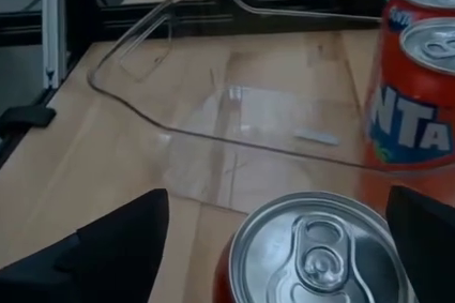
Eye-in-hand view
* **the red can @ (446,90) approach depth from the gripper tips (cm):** 6.1
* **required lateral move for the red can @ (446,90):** right
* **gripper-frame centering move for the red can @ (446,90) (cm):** right 8.4 and up 2.3
